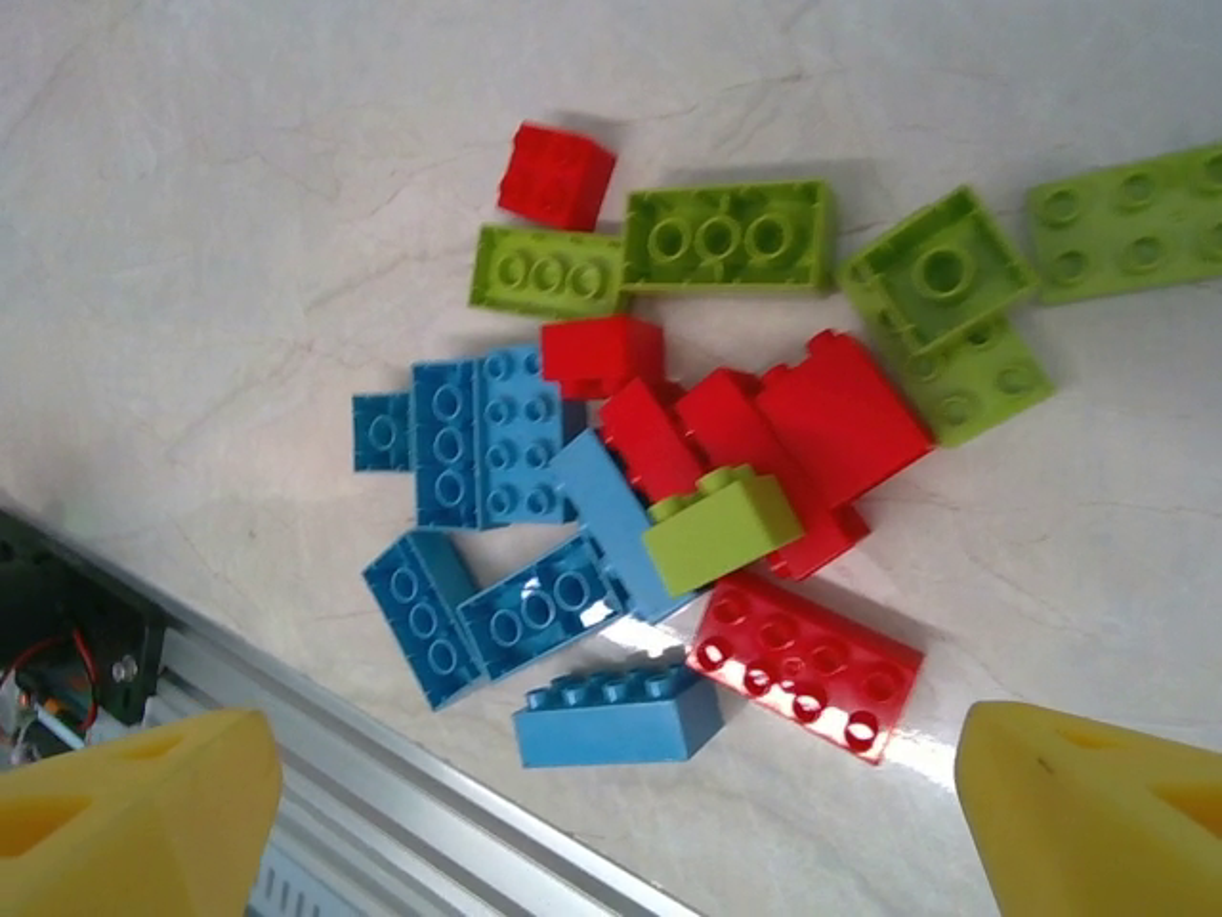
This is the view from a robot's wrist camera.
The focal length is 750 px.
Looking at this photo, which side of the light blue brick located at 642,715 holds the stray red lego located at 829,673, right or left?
Right.
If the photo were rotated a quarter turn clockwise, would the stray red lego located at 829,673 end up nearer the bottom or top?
Bottom.
